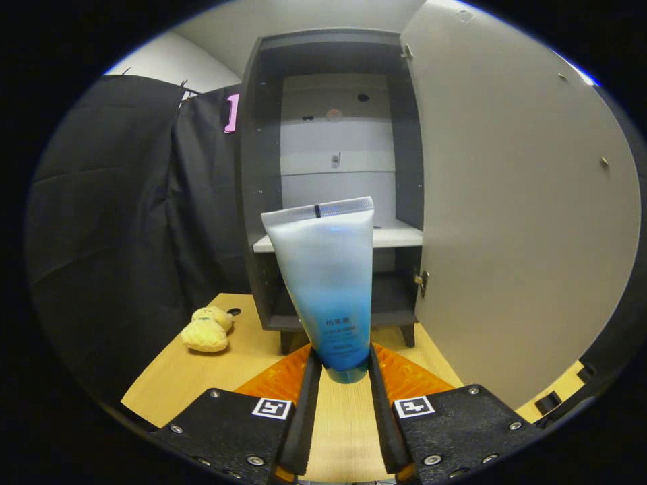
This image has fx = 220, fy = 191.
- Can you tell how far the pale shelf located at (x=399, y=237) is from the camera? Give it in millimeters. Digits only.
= 401
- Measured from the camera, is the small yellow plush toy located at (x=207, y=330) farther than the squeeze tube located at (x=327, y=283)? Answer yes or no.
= Yes.
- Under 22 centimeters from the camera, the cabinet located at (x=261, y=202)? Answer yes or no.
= No.
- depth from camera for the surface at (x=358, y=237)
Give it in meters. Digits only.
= 0.085
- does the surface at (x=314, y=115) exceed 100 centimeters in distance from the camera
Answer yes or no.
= No.
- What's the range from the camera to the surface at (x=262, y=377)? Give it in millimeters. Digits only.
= 90
